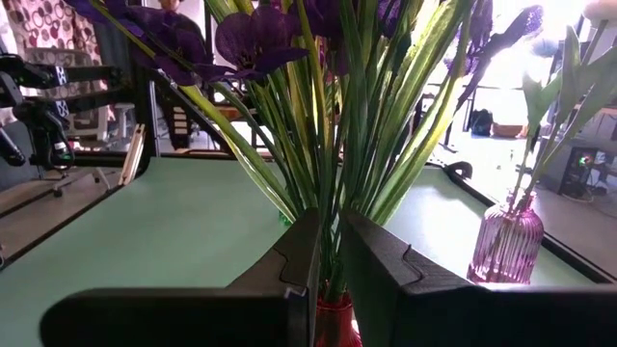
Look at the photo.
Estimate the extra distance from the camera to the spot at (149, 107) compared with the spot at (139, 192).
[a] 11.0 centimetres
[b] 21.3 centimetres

a

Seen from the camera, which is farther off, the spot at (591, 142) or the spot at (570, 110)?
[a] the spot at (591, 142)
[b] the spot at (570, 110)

a

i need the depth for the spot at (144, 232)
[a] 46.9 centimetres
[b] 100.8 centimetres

a

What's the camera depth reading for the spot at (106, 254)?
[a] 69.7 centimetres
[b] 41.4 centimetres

b

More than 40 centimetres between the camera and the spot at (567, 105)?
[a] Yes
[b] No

b

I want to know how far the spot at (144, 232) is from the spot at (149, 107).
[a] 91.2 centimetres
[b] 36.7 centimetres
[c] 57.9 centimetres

b

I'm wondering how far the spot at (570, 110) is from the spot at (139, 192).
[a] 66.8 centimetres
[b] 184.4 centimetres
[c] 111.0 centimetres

a

